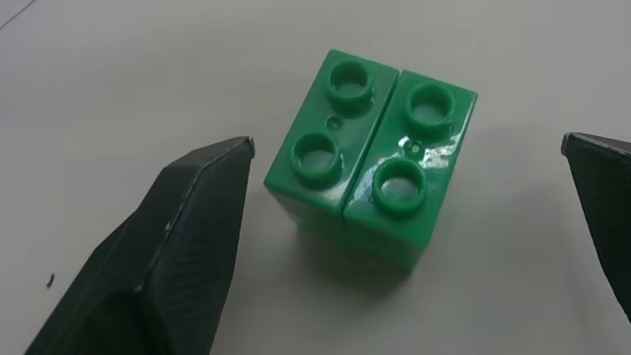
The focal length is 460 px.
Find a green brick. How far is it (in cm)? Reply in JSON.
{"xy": [390, 212], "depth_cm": 8.1}
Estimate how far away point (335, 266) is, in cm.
10.0
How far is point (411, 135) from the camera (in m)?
0.09
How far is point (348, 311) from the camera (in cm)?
9.5
